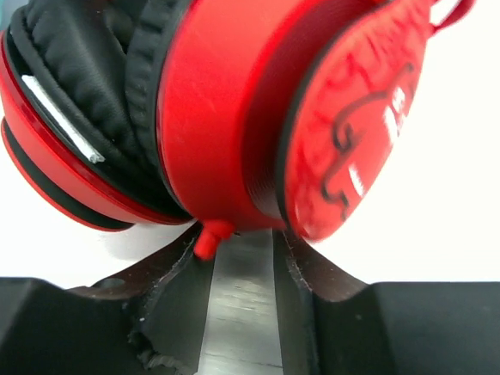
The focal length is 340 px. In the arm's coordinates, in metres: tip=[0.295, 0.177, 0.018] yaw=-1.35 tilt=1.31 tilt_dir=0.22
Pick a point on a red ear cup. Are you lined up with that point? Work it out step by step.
Red ear cup: at (240, 104)
Spot straight below the gripper: (243, 223)
Error right in the picture ≈ 0.002 m
Error up in the picture ≈ 0.000 m
Picture right, in the arm's axes = (cos(yaw), sin(yaw)) = (cos(-1.35), sin(-1.35)) = (0.219, -0.976)
Picture up, in the arm's axes = (-sin(yaw), cos(yaw)) = (0.976, 0.219)
Move = error right × picture right + error up × picture up = 0.002 × (0.219, -0.976) + 0.000 × (0.976, 0.219) = (0.000, -0.002) m
New position = tip + move = (0.295, 0.177) + (0.000, -0.002) = (0.295, 0.175) m
Distance to move = √(0.000² + (-0.002)²) = 0.002 m
Lined up (within 0.02 m)? 0.002 < 0.02, so yes
